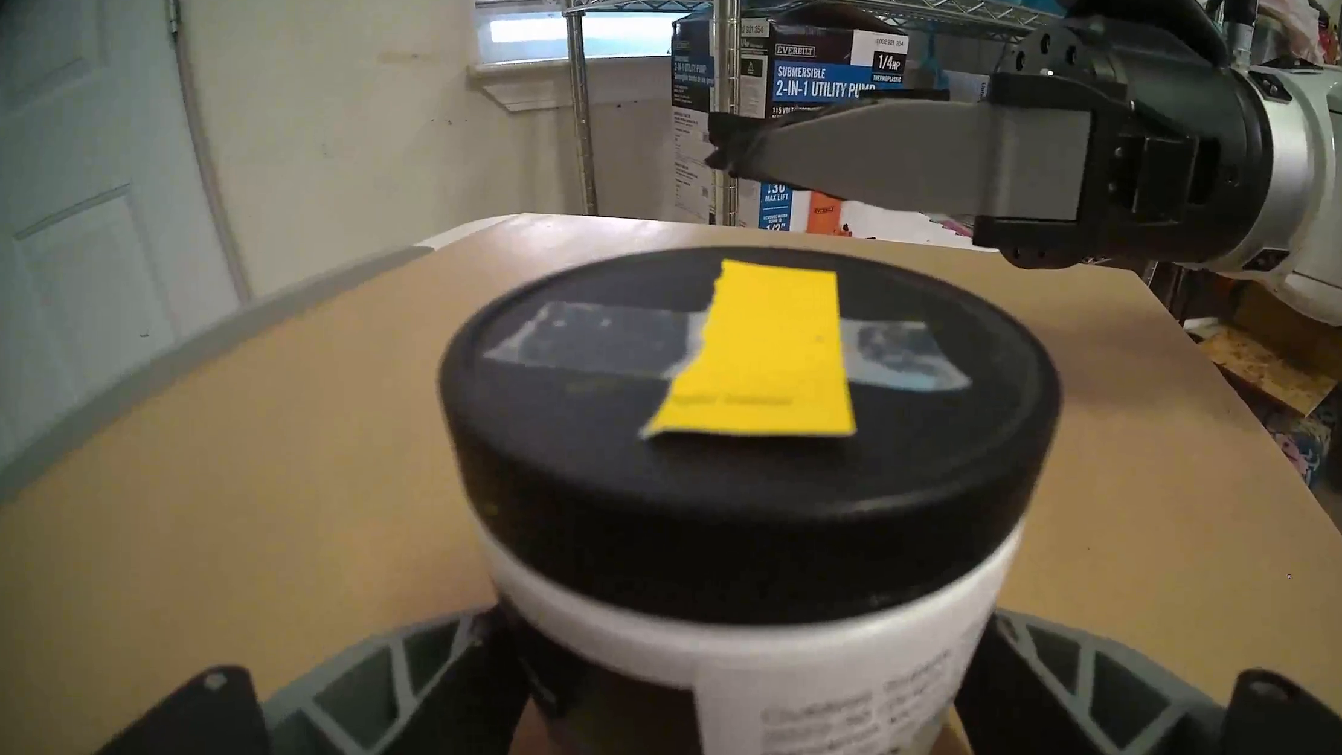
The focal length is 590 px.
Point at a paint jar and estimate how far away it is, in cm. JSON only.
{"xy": [752, 618], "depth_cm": 5.3}
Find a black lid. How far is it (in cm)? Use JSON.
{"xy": [687, 526], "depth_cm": 4.8}
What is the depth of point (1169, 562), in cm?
15.1
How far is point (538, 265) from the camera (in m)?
0.339
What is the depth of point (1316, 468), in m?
1.348
